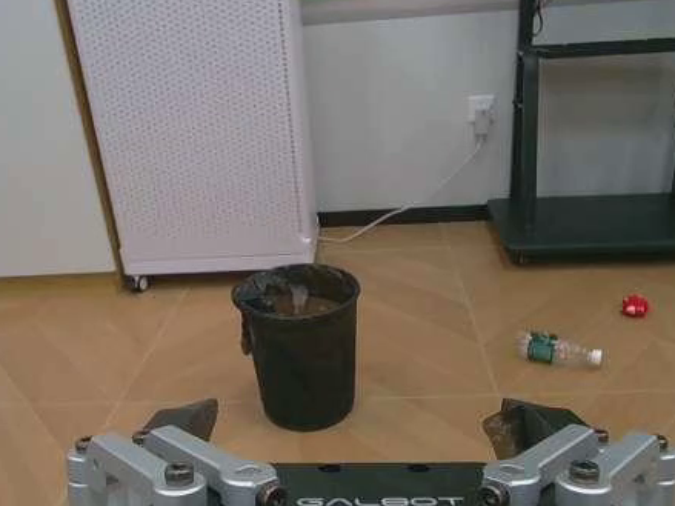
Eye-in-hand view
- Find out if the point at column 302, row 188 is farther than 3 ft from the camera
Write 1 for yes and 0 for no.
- 1
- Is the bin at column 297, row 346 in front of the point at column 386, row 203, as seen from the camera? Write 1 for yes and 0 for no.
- 1
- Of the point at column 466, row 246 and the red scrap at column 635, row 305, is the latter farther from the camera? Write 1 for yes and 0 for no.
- 0
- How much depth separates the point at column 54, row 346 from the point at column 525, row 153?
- ~0.9 ft
